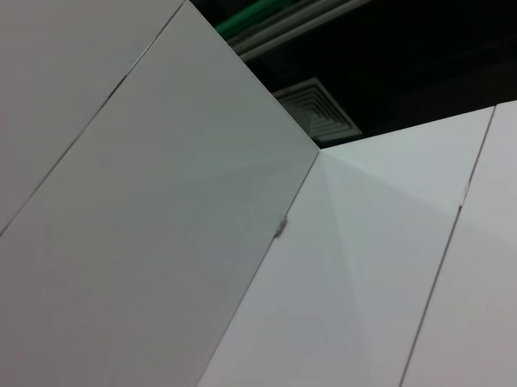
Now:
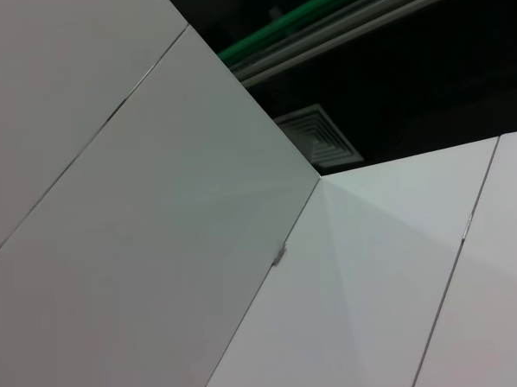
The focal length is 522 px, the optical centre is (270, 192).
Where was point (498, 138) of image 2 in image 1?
[494, 108]
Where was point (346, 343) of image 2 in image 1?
[347, 309]
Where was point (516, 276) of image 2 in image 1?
[511, 241]
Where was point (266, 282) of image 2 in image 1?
[269, 254]
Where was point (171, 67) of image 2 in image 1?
[170, 43]
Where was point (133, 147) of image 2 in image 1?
[135, 123]
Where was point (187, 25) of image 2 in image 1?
[184, 0]
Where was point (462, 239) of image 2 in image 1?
[460, 206]
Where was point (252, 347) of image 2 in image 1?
[257, 316]
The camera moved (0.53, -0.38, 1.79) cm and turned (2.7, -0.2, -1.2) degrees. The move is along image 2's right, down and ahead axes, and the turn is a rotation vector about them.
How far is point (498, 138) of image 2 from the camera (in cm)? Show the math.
In image 1: (494, 108)
Lens distortion: small
With the camera's turn undone = (494, 108) rotated by (-2.7, 0.2, 1.2) degrees = (496, 138)
Disparity in x = 496 − 498 = -2 px, too small to triangulate
Estimated depth ≈ 82.5 cm
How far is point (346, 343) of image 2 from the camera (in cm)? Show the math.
In image 1: (347, 309)
Lens distortion: small
With the camera's turn undone = (347, 309) rotated by (-2.7, 0.2, 1.2) degrees = (347, 337)
Disparity in y = 337 − 343 = -6 px, too small to triangulate
Estimated depth ≈ 72.4 cm
